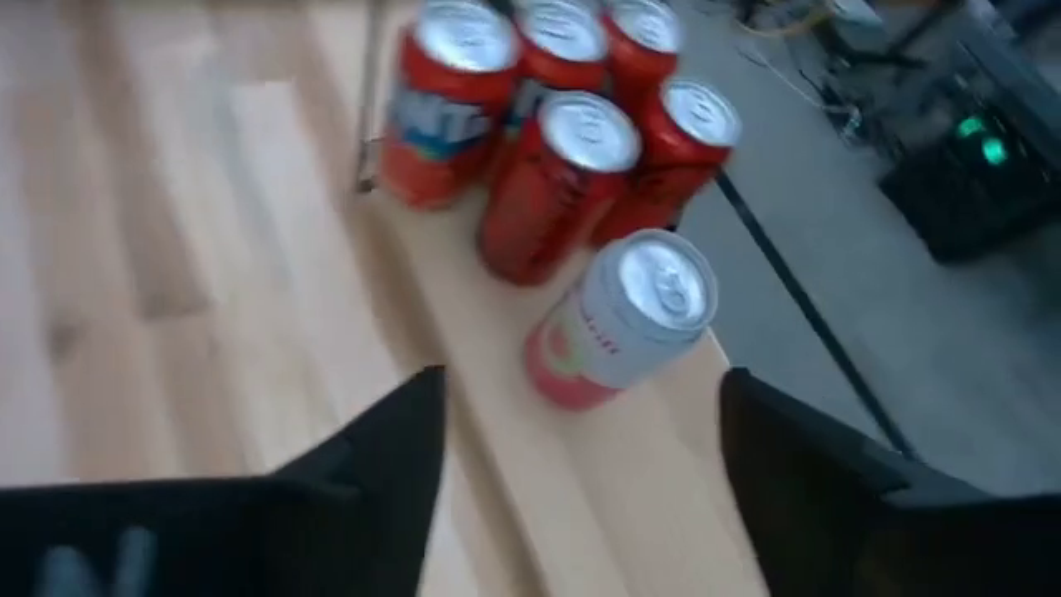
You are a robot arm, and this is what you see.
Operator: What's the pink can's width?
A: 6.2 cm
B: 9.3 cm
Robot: A: 6.2 cm
